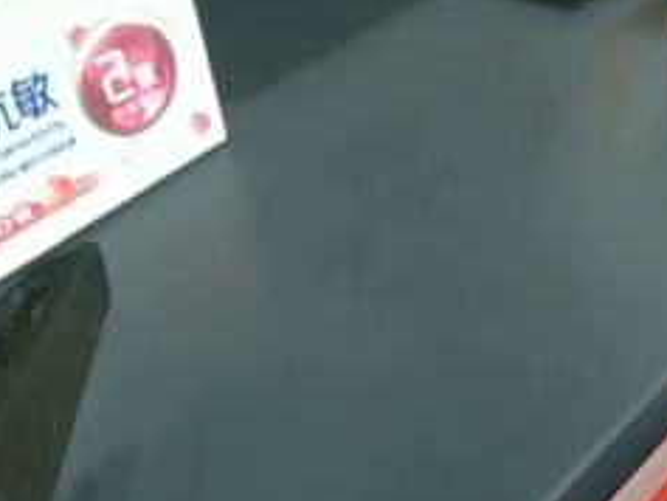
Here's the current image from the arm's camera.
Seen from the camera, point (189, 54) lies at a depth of 23 cm.
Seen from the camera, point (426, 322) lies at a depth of 19 cm.
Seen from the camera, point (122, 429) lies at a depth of 17 cm.
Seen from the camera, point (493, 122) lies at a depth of 24 cm.
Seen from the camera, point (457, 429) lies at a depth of 17 cm.
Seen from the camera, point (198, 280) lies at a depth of 20 cm.
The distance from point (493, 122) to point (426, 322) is 8 cm.
